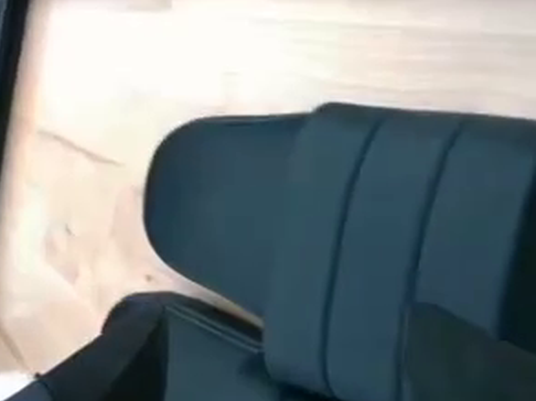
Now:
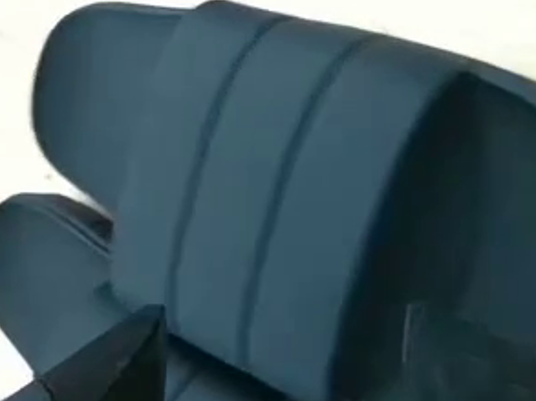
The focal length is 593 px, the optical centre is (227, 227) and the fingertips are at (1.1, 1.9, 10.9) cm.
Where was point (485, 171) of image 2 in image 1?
out of view
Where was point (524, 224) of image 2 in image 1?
out of view
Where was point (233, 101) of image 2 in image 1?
[363, 185]
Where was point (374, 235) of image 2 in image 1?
[510, 284]
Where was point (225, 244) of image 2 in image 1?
[372, 310]
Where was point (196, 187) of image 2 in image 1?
[338, 264]
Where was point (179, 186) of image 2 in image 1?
[321, 265]
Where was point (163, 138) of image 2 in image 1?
[302, 225]
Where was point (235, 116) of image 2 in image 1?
[366, 197]
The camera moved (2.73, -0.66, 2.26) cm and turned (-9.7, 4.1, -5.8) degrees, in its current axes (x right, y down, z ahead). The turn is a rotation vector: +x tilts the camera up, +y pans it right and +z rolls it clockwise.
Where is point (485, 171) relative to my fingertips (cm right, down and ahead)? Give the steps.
Match in image 1: out of view, so can't triangulate
Estimated depth: about 13.2 cm
Right of the camera = (x - centre x) * depth / focal length = (485 - 227) * 13.2 / 593 = 5.7 cm
Down from the camera = (y - centre y) * depth / focal length = (171 - 227) * 13.2 / 593 = -1.2 cm
Offset = (right, down, depth) - fingertips = (5.7, -1.2, 13.2) - (1.1, 1.9, 10.9) = (4.6, -3.1, 2.3) cm
Would the fingertips close on that exact spot? no
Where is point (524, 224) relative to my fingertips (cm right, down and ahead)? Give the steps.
Match in image 1: out of view, so can't triangulate
Estimated depth: about 13.0 cm
Right of the camera = (x - centre x) * depth / focal length = (524 - 227) * 13.0 / 593 = 6.5 cm
Down from the camera = (y - centre y) * depth / focal length = (224 - 227) * 13.0 / 593 = -0.1 cm
Offset = (right, down, depth) - fingertips = (6.5, -0.1, 13.0) - (1.1, 1.9, 10.9) = (5.4, -2.0, 2.1) cm
Would the fingertips close on that exact spot? no
